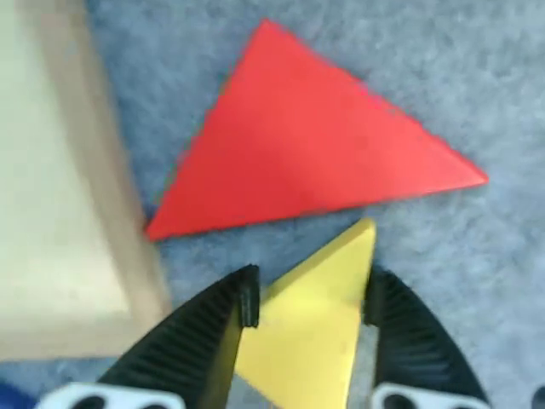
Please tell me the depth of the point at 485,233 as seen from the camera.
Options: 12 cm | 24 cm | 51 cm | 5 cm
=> 12 cm
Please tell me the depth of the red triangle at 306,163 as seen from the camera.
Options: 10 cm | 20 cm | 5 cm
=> 10 cm
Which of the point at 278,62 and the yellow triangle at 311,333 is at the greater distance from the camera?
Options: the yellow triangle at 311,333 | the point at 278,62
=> the yellow triangle at 311,333
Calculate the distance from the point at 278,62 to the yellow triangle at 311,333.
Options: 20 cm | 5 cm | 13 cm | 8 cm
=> 8 cm
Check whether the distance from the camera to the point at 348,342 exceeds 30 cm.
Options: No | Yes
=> No
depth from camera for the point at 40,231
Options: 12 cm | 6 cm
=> 12 cm
